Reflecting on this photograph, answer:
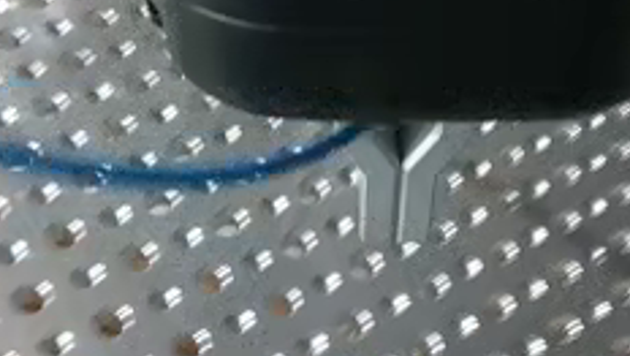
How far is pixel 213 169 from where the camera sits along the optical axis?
0.238m

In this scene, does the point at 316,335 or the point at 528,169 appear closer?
the point at 316,335

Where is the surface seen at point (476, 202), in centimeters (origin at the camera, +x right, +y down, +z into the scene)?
(5.1, 0.8, 25.7)

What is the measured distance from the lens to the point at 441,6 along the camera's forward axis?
84 mm

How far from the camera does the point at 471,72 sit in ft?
0.297

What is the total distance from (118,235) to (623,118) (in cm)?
18.5

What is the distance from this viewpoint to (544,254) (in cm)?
25.1

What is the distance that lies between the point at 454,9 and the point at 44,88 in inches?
7.32

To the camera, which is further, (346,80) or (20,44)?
(20,44)

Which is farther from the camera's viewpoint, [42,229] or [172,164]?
[172,164]

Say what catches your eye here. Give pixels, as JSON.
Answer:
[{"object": "blue cable", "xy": [20, 150]}]

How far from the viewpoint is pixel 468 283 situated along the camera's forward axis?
0.238 meters

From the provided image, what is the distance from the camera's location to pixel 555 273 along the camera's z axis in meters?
0.248

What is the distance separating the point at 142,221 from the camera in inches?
8.87

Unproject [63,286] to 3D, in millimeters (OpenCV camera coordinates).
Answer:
(-63, 27, 209)

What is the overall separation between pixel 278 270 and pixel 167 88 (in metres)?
0.070

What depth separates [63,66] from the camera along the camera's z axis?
0.252 metres

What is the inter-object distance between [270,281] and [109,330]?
0.143 ft
